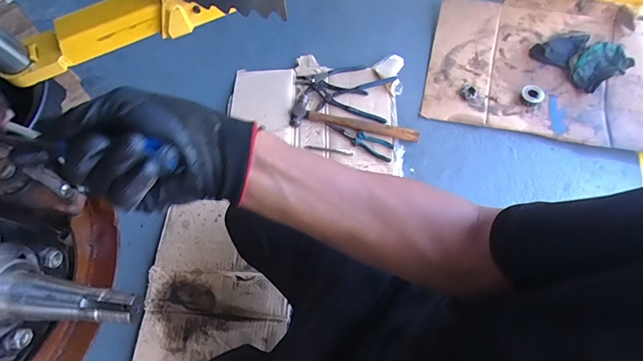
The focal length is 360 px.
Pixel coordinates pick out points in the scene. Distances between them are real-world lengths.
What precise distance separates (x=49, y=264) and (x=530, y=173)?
1007 millimetres

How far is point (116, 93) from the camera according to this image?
10.33 inches

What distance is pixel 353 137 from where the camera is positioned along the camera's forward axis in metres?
0.961

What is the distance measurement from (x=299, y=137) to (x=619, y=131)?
2.909ft

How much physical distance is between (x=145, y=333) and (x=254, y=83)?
0.704 meters

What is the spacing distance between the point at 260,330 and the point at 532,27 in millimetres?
1159

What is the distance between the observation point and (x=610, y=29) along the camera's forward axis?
1.137 meters

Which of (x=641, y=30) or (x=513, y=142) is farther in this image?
(x=641, y=30)

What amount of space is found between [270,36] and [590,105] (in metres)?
0.948

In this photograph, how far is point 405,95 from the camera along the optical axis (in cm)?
103.1

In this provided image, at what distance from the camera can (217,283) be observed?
860 mm

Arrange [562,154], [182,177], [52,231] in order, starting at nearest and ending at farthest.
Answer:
1. [182,177]
2. [52,231]
3. [562,154]

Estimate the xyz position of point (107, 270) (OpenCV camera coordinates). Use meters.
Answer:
(-0.278, 0.118, 0.472)

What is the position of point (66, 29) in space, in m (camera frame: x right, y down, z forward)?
(-0.463, -0.274, 0.659)

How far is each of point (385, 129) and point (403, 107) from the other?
0.342 ft

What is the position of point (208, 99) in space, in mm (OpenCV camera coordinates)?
(-371, -266, 1185)

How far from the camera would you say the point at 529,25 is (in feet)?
3.627

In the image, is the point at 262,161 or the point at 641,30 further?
the point at 641,30

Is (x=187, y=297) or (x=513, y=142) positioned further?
(x=513, y=142)

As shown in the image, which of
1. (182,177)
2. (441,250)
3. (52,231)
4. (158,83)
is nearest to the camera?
(182,177)

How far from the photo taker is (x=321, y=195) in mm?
301

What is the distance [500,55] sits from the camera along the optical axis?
3.562 feet

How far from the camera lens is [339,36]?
120.9cm
